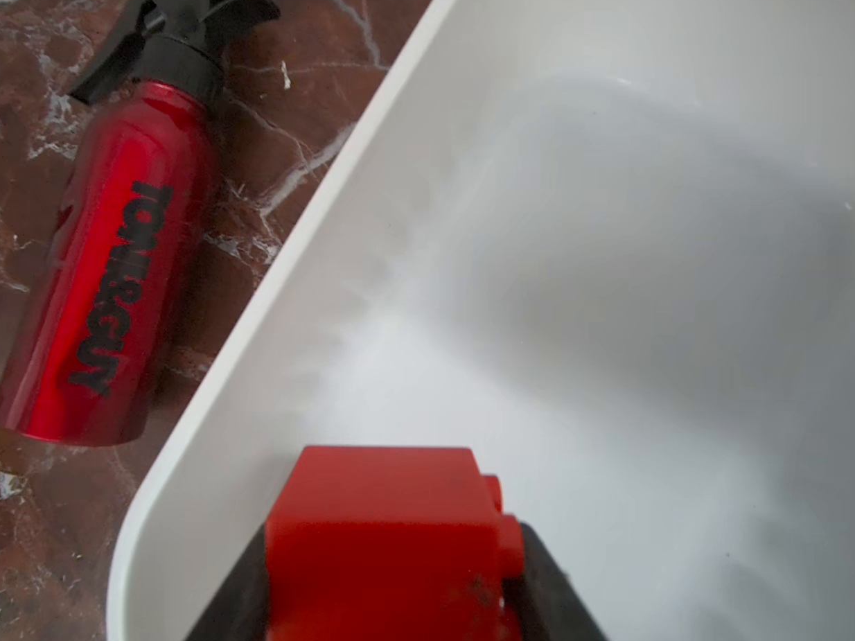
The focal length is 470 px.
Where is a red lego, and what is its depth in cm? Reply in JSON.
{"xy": [382, 533], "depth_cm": 7.5}
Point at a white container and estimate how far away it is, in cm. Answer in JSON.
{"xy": [749, 218], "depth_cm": 15.9}
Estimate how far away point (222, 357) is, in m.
0.123
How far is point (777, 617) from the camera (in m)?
0.120
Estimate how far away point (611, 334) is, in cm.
16.4
